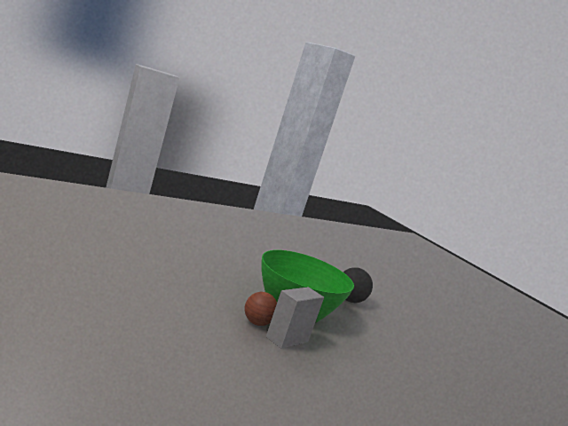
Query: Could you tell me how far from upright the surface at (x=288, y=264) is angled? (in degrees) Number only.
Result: 21
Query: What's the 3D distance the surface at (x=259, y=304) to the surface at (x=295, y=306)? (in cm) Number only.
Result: 5
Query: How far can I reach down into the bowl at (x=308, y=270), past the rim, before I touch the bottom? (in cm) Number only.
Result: 5
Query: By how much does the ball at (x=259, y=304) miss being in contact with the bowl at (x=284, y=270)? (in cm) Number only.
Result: 2
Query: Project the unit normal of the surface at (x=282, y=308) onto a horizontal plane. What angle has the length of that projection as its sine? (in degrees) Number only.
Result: 90
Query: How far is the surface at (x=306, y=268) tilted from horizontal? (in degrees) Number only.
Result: 69
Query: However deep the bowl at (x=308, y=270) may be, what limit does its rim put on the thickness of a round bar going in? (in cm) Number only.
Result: 13
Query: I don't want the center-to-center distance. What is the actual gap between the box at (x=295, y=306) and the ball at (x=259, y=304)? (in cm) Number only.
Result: 1
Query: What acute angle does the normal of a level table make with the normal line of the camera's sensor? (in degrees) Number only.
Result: 77
